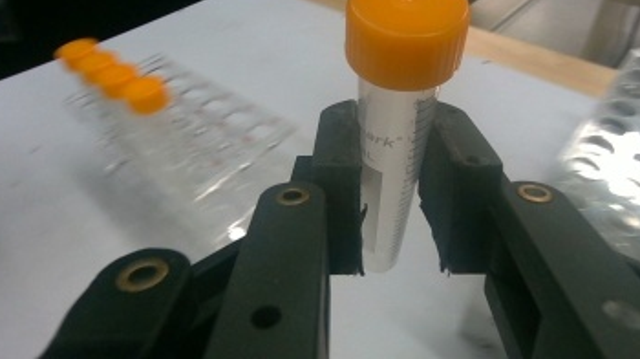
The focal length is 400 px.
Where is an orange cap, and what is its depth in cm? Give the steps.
Pixel: (406, 6)
Edges: (346, 30), (467, 30)
Size in pixels = 467 - 346 = 121 px
Real size ≈ 1.9 cm
Distance from the camera = focal length · real size / size in pixels = 400 · 1.9 / 121 = 6.3 cm
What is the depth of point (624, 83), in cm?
27.4
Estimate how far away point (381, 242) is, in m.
0.111
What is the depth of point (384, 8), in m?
0.061
